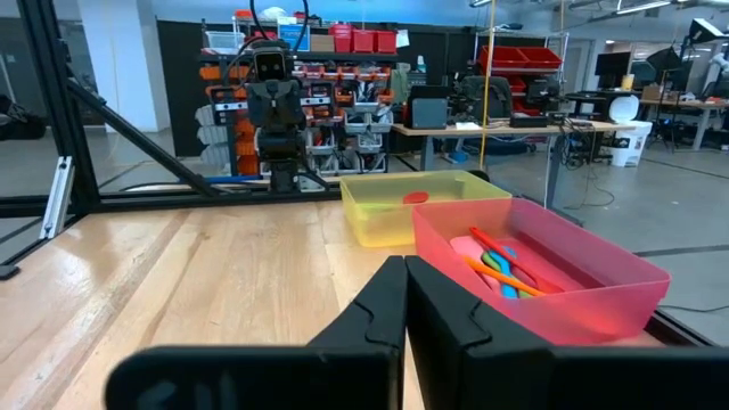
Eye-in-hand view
Give the depth of the spot at (680, 19) relative to the camera. Give it in cm. Number only.
473.2
Which one is farther, camera-wise: the spot at (245, 208) or the spot at (332, 242)?
spot at (245, 208)
Checking: how far is the spot at (332, 242) from the spot at (172, 29)? Give it in cm. Number only.
389.7
The spot at (185, 293) and the spot at (674, 248): which one is nearer to the camera?
spot at (185, 293)
